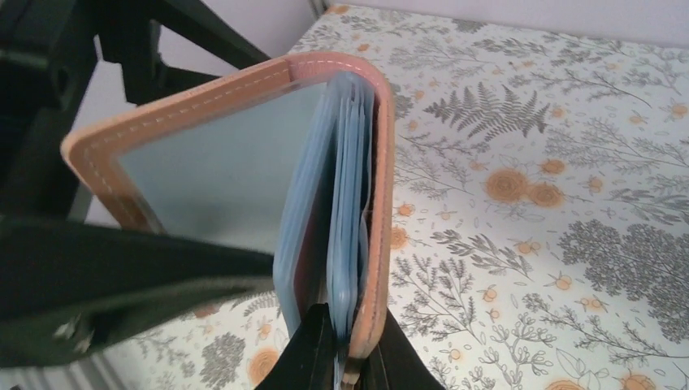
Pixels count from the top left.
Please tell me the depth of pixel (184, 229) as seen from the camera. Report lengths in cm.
That's 11.9cm.
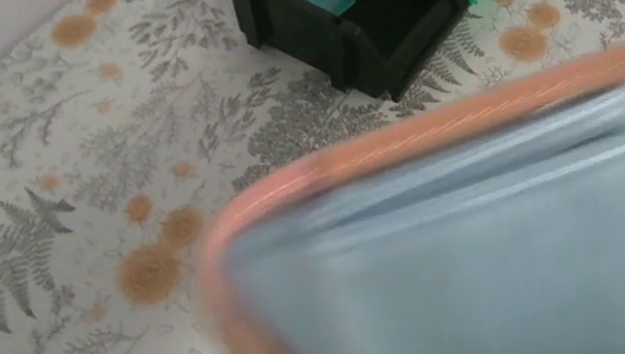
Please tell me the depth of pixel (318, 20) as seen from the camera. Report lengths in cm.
That's 44.9cm.
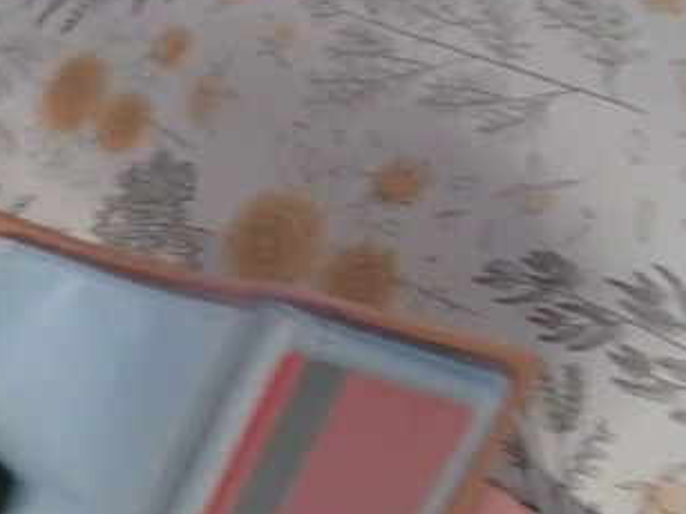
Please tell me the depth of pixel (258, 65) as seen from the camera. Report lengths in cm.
That's 38.9cm.
